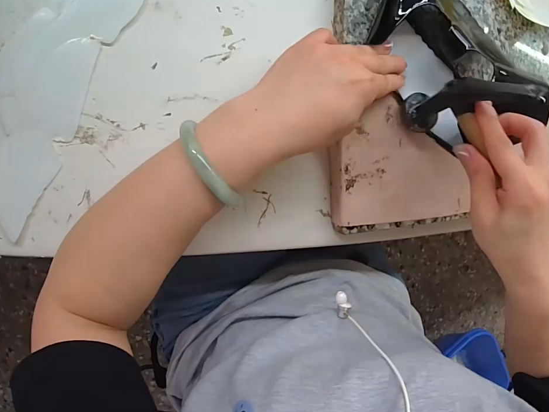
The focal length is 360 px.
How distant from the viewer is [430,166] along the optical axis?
12.90 inches

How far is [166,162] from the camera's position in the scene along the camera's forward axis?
0.225 m

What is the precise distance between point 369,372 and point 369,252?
24.3 centimetres

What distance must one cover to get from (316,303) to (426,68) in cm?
25.2

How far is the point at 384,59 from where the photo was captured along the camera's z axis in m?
0.265

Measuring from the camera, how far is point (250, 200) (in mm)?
314

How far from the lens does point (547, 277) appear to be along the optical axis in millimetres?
223

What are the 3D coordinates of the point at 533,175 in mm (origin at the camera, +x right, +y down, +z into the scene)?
(178, -19, 204)

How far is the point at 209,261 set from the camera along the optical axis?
0.411 metres

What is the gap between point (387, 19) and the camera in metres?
0.276

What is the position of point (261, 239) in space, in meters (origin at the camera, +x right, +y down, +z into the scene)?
(-0.012, 0.029, 0.317)

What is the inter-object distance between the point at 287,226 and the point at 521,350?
253 mm

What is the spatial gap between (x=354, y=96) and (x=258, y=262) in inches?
9.40

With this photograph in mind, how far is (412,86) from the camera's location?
30.0cm

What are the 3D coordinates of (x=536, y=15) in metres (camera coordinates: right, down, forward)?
(0.306, -0.239, 0.309)

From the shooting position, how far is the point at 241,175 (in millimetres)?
230

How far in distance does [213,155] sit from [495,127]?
198mm
